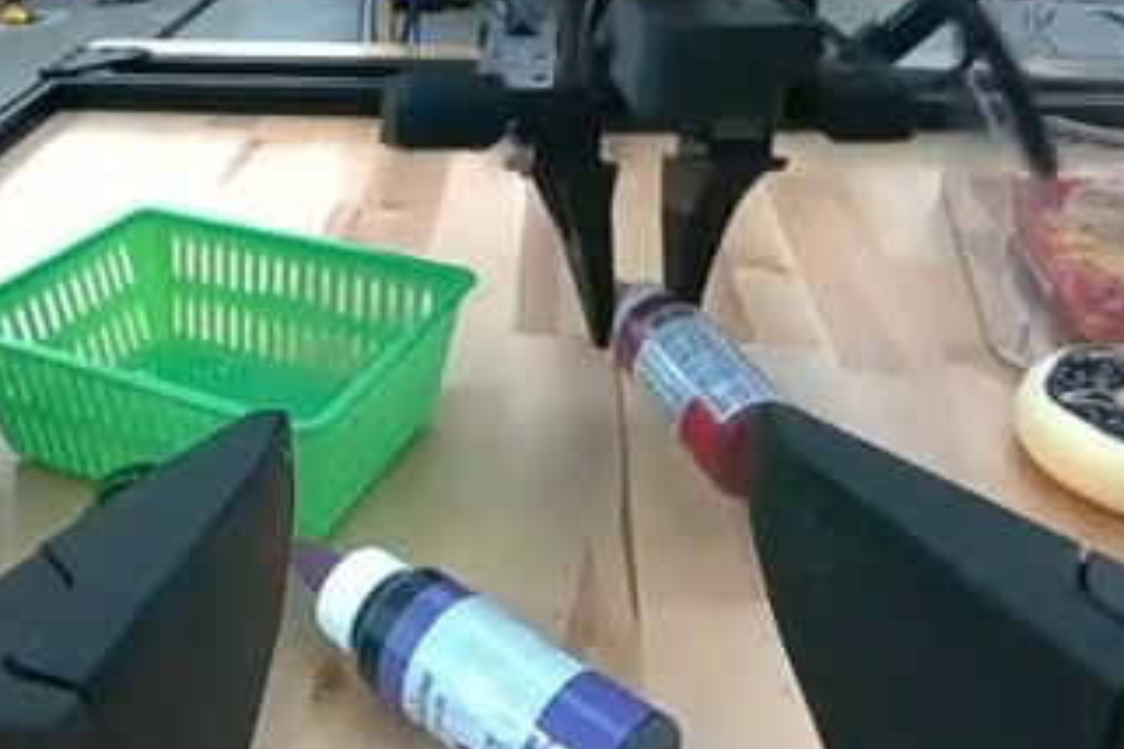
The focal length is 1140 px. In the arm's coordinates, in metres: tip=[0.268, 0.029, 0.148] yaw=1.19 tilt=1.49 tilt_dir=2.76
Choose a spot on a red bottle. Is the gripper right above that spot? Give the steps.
Red bottle: pixel (702, 390)
Spot straight below the gripper: below the image
Offset right in the image ≈ 0.076 m
Offset up in the image ≈ 0.223 m
Image right, in the arm's axes = (cos(yaw), sin(yaw)) = (cos(1.19), sin(1.19)) = (0.372, 0.928)
Image up, in the arm's axes = (-sin(yaw), cos(yaw)) = (-0.928, 0.372)
Move = offset right × image right + offset up × image up = 0.076 × (0.372, 0.928) + 0.223 × (-0.928, 0.372) = (-0.179, 0.153) m
New position = tip + move = (0.268, 0.029) + (-0.179, 0.153) = (0.089, 0.182) m
Length of the move = √((-0.179)² + 0.153²) = 0.235 m
Lined up (within 0.02 m)? 0.235 ≥ 0.02, so no
